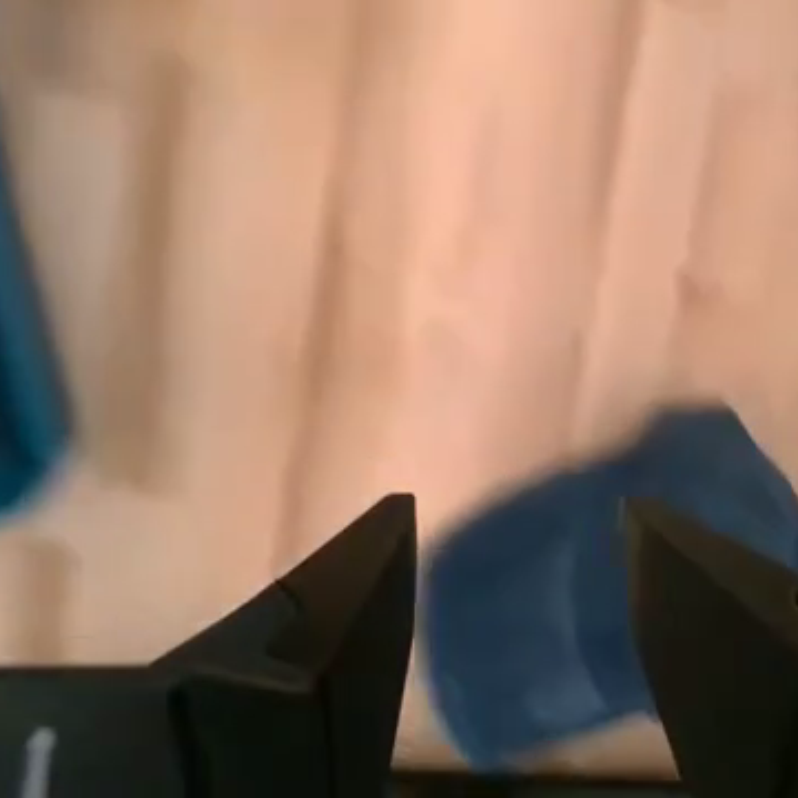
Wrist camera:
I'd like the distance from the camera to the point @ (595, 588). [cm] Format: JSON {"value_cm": 33.6}
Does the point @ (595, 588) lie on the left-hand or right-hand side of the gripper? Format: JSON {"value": "right"}
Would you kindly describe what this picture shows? It shows dark gripper jaws above a light wood-look surface, with a dark blue object near the jaws and part of a teal-blue object at the left edge.
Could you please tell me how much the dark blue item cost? I'm sorry, but the price can't be determined from the photo.
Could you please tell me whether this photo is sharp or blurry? The photo is quite blurry, especially across the background surface.
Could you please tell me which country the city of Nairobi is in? Nairobi is in Kenya.
